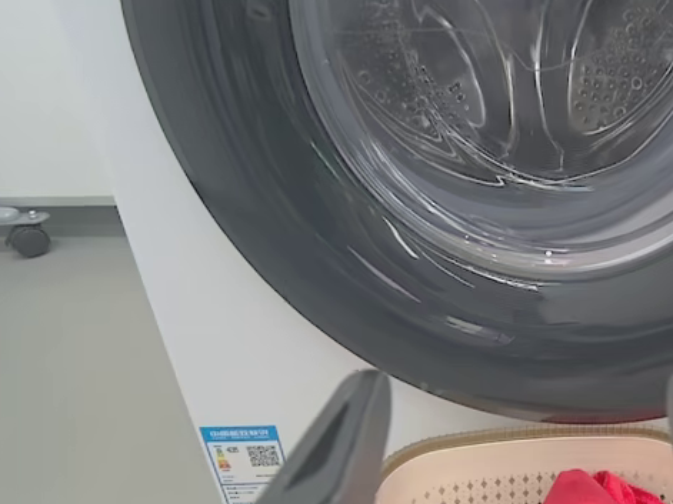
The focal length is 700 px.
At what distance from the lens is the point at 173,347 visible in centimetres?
59.3

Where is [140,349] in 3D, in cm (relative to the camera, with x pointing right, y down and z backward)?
(-24.4, 13.0, -102.1)

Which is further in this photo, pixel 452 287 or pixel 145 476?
pixel 145 476

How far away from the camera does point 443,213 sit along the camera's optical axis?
508 mm

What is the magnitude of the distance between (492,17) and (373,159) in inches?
4.90

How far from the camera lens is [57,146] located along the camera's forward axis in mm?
1264

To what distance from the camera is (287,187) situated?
1.593 feet

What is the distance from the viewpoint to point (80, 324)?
110.3 centimetres

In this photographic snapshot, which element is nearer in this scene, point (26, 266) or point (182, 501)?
point (182, 501)

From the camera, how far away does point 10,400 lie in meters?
0.964

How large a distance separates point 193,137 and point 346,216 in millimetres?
103

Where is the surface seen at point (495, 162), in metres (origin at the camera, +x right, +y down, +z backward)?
(0.111, -0.063, -0.500)

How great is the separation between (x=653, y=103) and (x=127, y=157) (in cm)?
35.0

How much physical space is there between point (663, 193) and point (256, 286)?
29.7 cm

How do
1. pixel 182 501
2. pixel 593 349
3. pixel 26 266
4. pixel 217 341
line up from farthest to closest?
1. pixel 26 266
2. pixel 182 501
3. pixel 217 341
4. pixel 593 349

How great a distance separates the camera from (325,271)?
50.0cm

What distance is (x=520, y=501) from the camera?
1.851 feet
